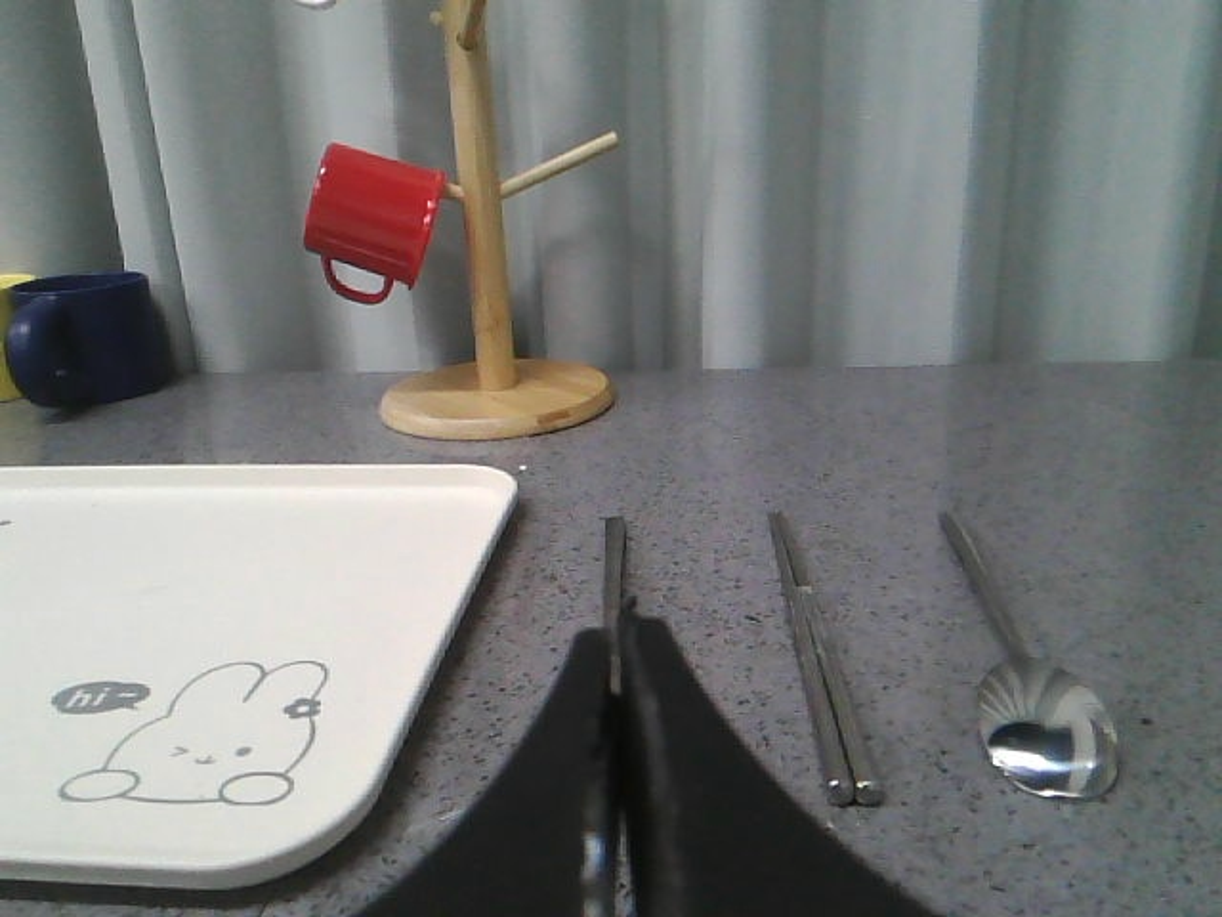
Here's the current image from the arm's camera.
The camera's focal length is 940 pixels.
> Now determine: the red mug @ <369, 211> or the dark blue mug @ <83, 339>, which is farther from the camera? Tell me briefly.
That's the dark blue mug.
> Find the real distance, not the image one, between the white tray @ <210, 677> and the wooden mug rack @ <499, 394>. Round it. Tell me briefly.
My estimate is 12 inches.
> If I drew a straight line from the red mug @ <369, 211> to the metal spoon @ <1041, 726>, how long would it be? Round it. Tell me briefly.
16 inches
